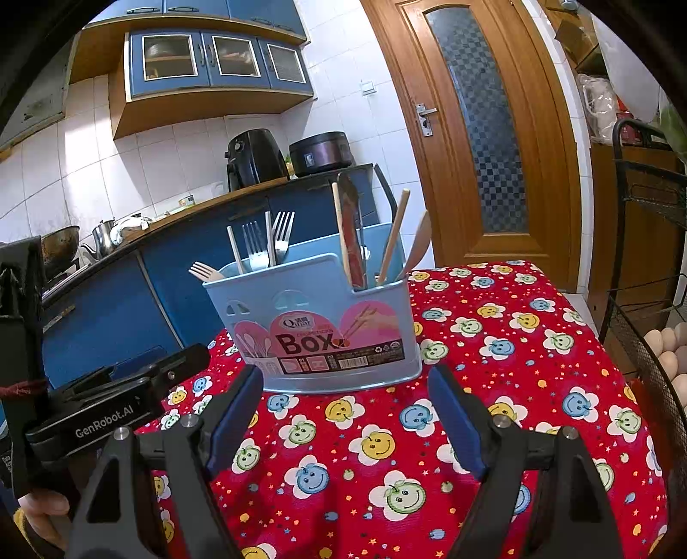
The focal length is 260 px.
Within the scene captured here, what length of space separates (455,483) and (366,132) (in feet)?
5.08

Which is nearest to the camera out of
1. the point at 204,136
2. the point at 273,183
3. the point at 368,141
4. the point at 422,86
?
the point at 273,183

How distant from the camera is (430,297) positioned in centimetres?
37.9

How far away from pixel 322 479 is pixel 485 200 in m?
1.37

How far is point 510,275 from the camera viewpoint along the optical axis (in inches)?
14.42

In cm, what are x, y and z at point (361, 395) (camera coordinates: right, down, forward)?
(1.7, 9.5, 24.7)

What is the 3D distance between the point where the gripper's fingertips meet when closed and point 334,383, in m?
0.14

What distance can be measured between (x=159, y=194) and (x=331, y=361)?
116.7 cm

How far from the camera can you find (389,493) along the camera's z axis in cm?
14.9

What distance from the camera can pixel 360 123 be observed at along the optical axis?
1250mm

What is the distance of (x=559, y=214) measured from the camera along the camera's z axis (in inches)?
36.72

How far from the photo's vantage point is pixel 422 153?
45.90 inches

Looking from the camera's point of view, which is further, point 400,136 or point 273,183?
point 400,136

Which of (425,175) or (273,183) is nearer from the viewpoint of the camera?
(273,183)

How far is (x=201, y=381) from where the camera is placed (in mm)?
332

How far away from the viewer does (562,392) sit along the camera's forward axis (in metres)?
0.16

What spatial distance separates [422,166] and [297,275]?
1.28m

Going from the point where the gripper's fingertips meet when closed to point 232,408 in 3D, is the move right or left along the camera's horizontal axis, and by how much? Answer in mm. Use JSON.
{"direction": "left", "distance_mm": 41}

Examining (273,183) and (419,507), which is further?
(273,183)

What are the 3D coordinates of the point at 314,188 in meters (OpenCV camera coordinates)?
(-0.124, -0.454, 1.015)

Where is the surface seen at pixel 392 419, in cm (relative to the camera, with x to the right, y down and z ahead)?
(4.2, 10.6, 21.1)

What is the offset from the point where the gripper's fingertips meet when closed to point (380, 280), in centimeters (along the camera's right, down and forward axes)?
(2.7, -5.1, 7.5)

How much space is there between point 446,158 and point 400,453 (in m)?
1.34

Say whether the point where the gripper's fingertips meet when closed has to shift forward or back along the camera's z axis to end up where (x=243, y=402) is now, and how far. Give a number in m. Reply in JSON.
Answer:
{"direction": "back", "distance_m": 0.039}

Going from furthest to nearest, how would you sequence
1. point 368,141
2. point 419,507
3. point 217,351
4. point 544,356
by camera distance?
point 368,141 → point 217,351 → point 544,356 → point 419,507

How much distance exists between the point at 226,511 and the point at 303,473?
0.08 m

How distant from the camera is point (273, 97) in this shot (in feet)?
3.58
